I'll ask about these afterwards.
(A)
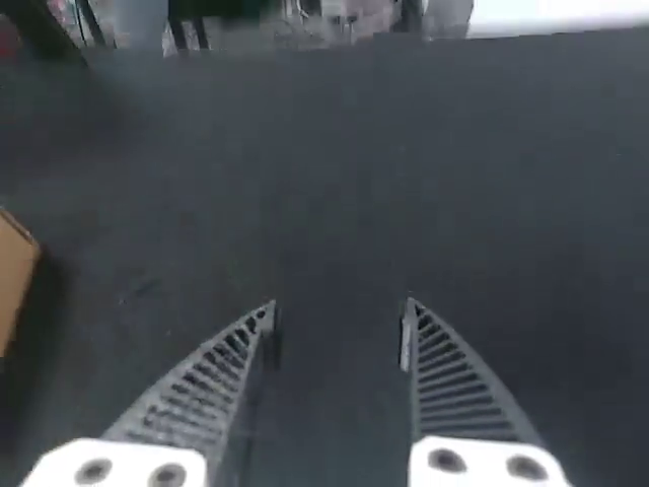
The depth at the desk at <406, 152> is 0.35 m.
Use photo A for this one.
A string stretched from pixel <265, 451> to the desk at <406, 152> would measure 0.23 m.
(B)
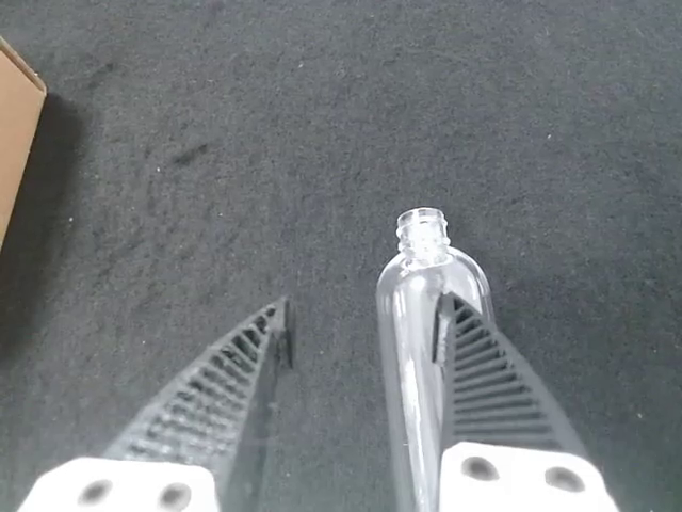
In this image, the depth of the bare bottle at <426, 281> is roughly 0.17 m.
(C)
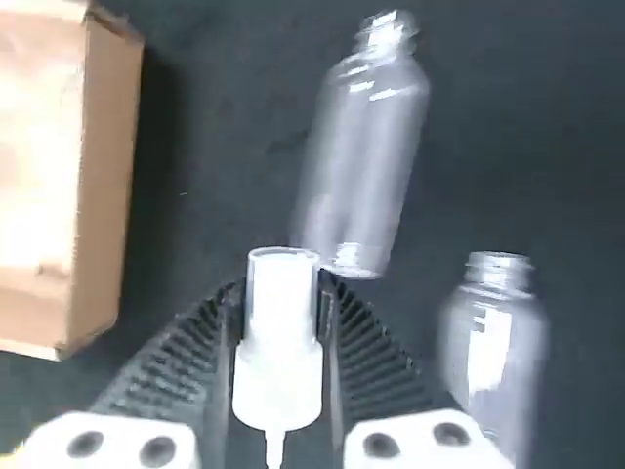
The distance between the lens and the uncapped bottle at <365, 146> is 0.22 m.
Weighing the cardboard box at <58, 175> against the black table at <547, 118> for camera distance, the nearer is the black table.
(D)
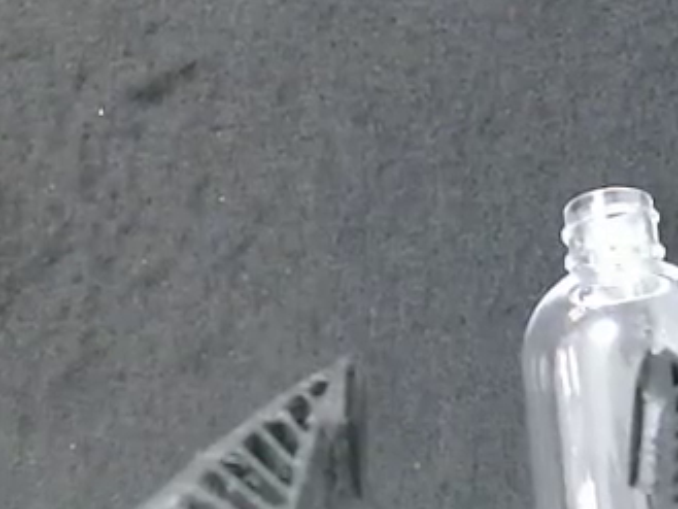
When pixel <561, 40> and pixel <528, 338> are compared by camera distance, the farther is pixel <561, 40>.
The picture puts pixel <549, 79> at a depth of 0.22 m.
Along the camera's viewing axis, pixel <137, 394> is 0.22 m out.
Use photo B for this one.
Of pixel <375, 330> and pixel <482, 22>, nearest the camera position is pixel <375, 330>.
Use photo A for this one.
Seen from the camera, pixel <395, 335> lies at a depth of 0.28 m.
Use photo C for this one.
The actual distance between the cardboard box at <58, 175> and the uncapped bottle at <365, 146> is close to 0.17 m.
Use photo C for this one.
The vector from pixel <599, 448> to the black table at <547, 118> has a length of 0.17 m.
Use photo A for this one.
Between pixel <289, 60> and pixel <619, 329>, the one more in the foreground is pixel <619, 329>.
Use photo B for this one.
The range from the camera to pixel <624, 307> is 0.19 m.
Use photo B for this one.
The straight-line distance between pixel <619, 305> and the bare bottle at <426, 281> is 0.09 m.
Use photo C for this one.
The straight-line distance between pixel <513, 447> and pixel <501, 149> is 0.16 m.
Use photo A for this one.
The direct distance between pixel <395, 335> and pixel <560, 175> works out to 0.17 m.
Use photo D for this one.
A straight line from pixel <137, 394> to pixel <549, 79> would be 0.12 m long.
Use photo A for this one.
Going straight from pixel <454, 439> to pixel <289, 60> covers 0.38 m.
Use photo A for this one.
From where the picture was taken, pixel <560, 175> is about 0.33 m away.
